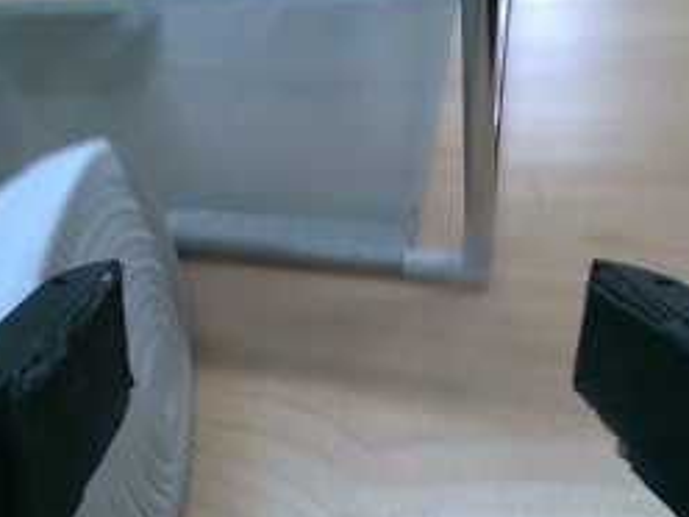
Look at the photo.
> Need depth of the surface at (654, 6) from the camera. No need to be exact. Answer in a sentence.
From where the picture was taken, the surface at (654, 6) is about 372 mm away.
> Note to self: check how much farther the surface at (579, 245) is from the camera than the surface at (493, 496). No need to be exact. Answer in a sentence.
Subtracting the depth of the surface at (493, 496) from that of the surface at (579, 245) gives 63 mm.
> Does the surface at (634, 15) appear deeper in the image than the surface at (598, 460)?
Yes
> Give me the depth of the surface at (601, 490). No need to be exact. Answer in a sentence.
The surface at (601, 490) appears at a camera distance of 192 mm.
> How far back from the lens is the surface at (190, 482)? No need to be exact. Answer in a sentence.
From the viewpoint of this photo, the surface at (190, 482) is 207 mm away.
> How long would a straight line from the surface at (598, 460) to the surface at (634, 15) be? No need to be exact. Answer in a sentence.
The surface at (598, 460) and the surface at (634, 15) are 283 mm apart.
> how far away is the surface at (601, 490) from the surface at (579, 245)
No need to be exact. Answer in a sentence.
Measured point to point, the surface at (579, 245) and the surface at (601, 490) are 102 mm apart.
